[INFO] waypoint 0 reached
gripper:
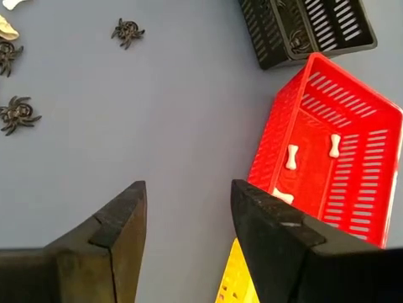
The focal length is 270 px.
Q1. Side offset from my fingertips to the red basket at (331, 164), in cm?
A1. right by 16.6 cm

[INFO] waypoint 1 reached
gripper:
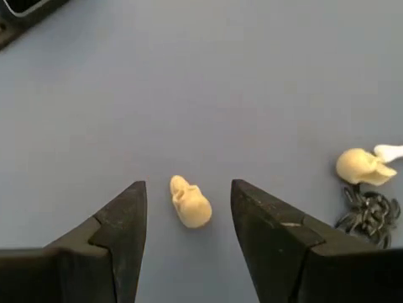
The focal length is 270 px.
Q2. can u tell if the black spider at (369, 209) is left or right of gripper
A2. right

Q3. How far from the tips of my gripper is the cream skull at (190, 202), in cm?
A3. 1.0 cm

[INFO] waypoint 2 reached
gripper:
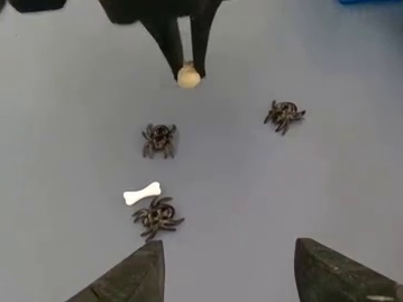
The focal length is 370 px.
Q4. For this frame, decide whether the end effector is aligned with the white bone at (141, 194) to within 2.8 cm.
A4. no

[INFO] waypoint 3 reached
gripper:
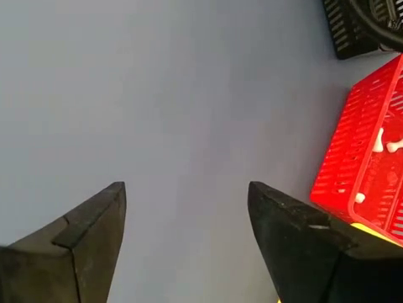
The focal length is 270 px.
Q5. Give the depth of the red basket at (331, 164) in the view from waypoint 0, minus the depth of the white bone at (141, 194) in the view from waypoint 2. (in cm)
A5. 3.8 cm

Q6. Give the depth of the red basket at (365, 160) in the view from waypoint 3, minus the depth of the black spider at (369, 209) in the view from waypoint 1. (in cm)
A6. 7.2 cm

